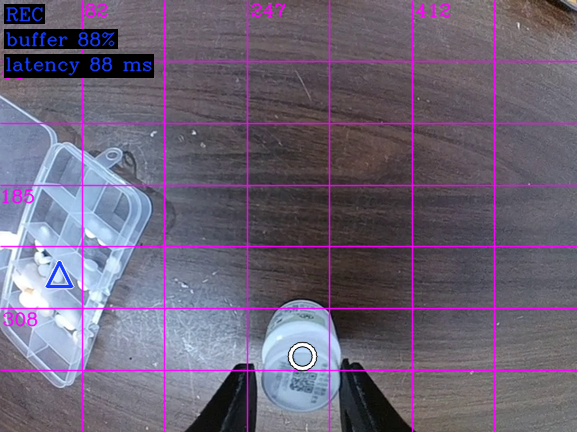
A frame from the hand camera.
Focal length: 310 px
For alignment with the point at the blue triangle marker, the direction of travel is left.
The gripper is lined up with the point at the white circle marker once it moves 0.1 cm to the right and 1.1 cm up.
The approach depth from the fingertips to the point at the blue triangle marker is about 4.4 cm.
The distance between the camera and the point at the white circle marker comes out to 8.8 cm.
